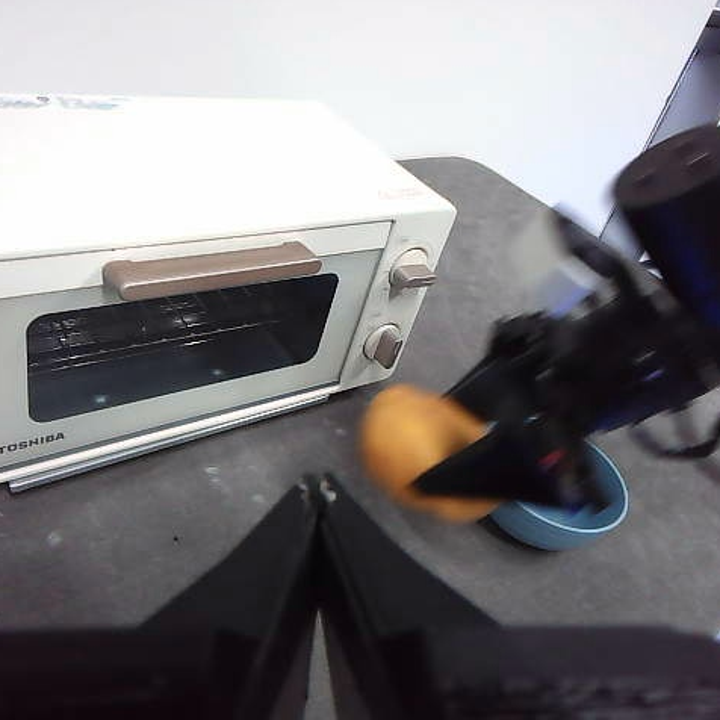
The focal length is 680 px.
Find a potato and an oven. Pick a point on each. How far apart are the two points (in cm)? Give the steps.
Potato: at (415, 446), depth ≈ 41.0 cm
Oven: at (156, 282), depth ≈ 38.5 cm
Offset across the image ≈ 17.7 cm
Depth offset = 41.0 − 38.5 = 2.5 cm
Total distance = √(offset across the image² + depth offset²) = √(17.7² + 2.5²) = 17.9 cm
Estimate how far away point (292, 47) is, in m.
0.938
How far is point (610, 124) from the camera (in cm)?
152.1
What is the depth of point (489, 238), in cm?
101.9
